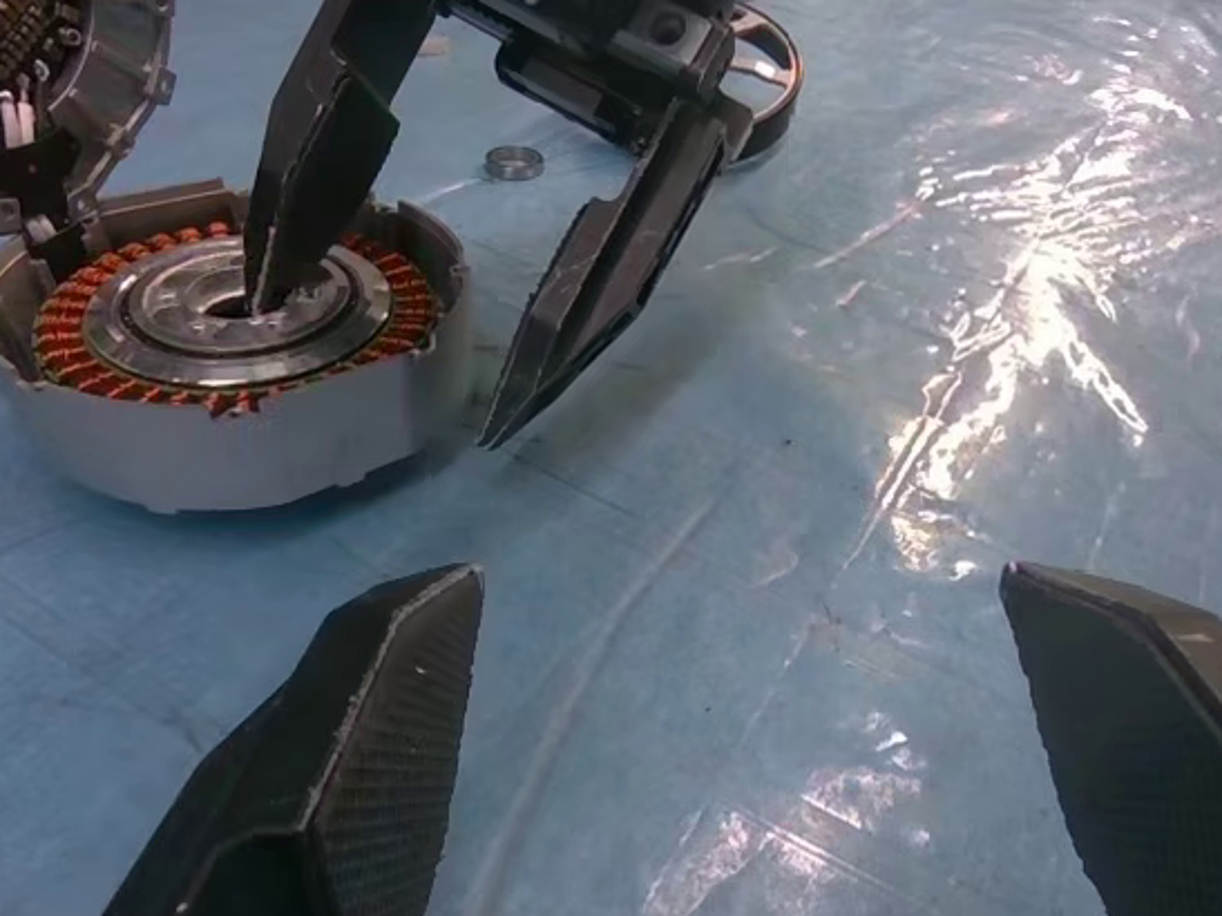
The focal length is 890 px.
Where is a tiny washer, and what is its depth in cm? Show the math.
Pixel: (519, 159)
Opposite edges: (483, 163), (543, 163)
Size in pixels = 543 − 483 = 60 px
Actual size ≈ 2.0 cm
Depth = focal length × actual size / size in pixels = 890 × 2.0 / 60 = 29.7 cm
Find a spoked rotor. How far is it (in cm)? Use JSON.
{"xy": [771, 63], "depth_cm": 32.7}
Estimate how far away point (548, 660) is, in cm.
16.2
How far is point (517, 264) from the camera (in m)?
0.26
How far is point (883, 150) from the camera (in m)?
0.34
